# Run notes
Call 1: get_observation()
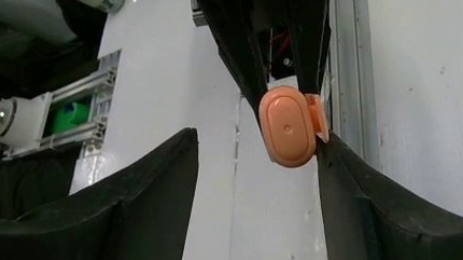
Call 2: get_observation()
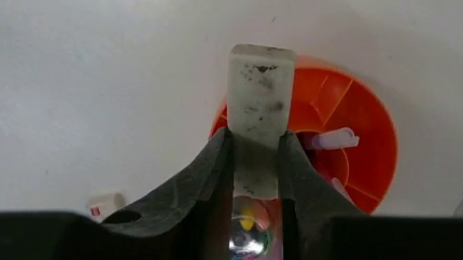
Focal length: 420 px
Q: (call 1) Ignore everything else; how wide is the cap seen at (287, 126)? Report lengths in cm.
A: Edge to edge, the cap seen at (287, 126) spans 2.1 cm.
